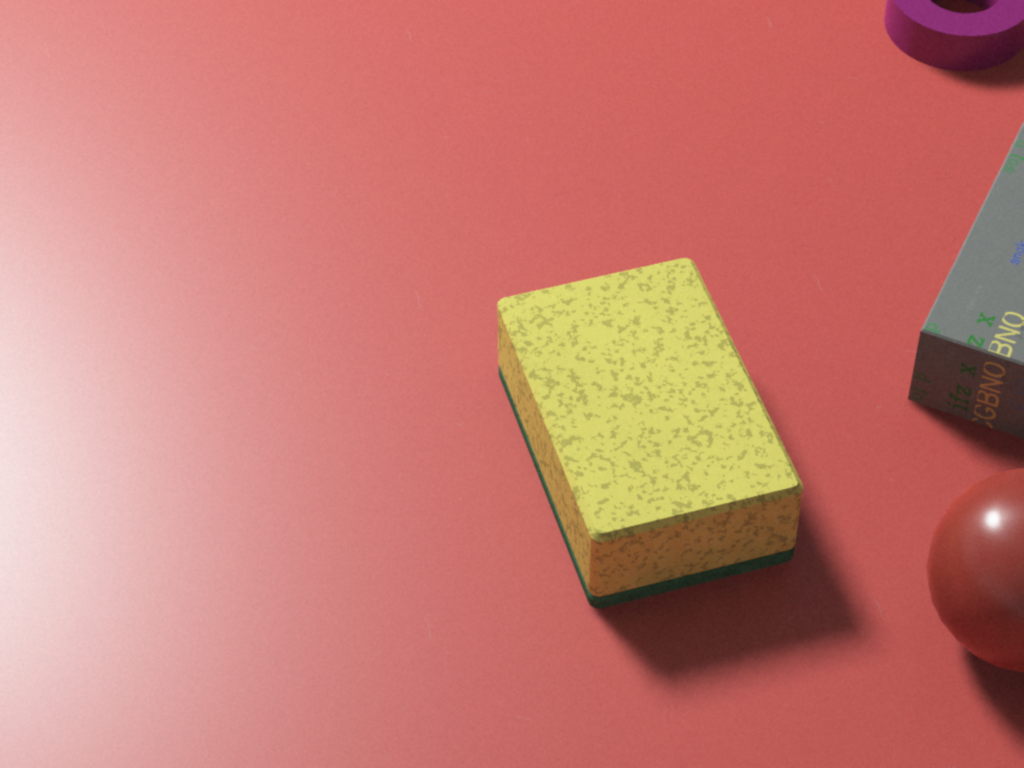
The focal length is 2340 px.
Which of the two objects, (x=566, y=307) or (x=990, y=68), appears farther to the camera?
(x=990, y=68)

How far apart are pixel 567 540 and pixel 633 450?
0.043 metres

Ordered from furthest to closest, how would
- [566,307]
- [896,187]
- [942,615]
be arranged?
[896,187]
[566,307]
[942,615]

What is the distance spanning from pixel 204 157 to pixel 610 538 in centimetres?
27.3

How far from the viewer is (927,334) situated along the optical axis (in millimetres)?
821

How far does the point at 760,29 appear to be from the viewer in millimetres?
986

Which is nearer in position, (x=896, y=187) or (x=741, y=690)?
(x=741, y=690)

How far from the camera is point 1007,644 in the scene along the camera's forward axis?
2.428 feet

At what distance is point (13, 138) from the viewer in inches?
37.18

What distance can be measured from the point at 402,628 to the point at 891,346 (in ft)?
0.714

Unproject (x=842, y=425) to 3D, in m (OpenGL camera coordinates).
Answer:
(0.119, -0.015, -0.843)

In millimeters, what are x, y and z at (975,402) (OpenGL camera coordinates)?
(165, -7, -835)

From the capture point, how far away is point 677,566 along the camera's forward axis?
0.784 m

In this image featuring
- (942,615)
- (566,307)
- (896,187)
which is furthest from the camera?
(896,187)

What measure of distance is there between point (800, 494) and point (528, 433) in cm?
10.5

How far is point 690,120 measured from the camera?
37.37 inches

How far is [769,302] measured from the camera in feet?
2.896

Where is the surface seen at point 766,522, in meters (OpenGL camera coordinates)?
(0.085, -0.046, -0.780)

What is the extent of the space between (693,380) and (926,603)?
10.9 cm

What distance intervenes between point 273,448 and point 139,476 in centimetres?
4.8

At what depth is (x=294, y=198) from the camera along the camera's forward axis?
36.25 inches

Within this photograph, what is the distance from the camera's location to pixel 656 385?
0.802 metres
